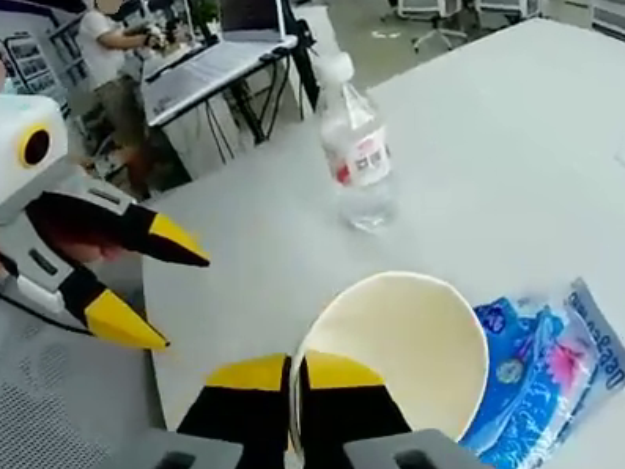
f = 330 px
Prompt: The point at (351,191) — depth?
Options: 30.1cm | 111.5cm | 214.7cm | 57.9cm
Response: 30.1cm

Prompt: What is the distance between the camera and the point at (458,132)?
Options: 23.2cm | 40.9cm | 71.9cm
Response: 40.9cm

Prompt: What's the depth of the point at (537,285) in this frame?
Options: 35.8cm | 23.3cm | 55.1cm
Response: 23.3cm

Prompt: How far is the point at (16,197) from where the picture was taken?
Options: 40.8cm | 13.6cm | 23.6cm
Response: 13.6cm

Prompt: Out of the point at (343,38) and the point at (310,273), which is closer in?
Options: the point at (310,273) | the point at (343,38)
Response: the point at (310,273)

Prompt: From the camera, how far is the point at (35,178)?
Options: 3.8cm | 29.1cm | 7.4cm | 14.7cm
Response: 14.7cm

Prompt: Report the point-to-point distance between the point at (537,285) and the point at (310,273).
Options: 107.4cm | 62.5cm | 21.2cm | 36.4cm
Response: 21.2cm

